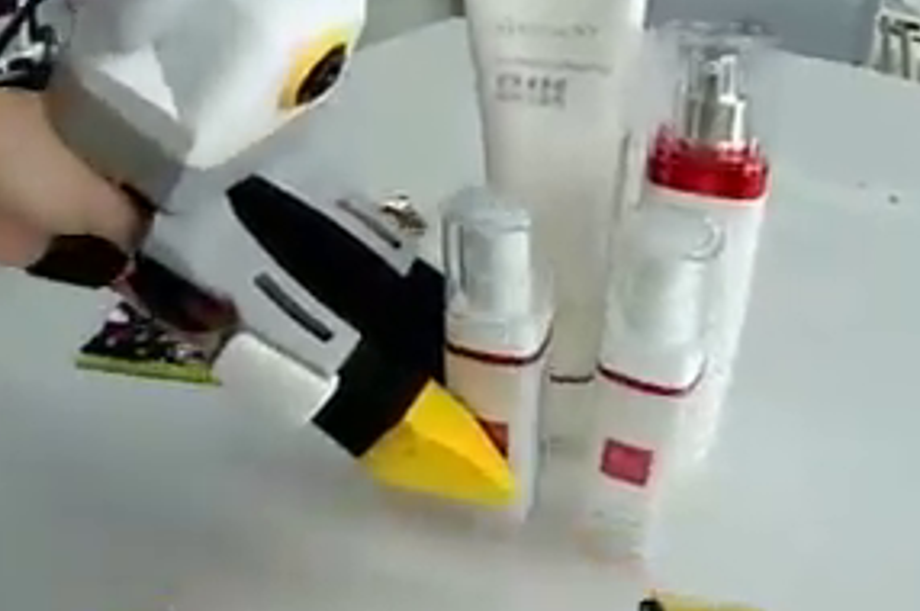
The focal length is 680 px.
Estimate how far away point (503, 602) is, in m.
0.207
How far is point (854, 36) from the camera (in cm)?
88.1
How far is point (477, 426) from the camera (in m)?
0.196
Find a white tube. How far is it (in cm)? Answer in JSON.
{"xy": [558, 14], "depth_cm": 18.8}
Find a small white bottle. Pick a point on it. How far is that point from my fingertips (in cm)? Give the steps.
Where the fingertips would meet: at (463, 591), depth ≈ 12.8 cm
Small white bottle: at (500, 300), depth ≈ 17.8 cm
Ahead = object depth − fingertip depth = 17.8 − 12.8 = 5.0 cm
Right of the fingertips ≈ 1.3 cm
Down from the fingertips ≈ -5.9 cm
Distance = √(ahead² + right² + down²) = √(5.0² + 1.3² + (-5.9)²) = 7.8 cm
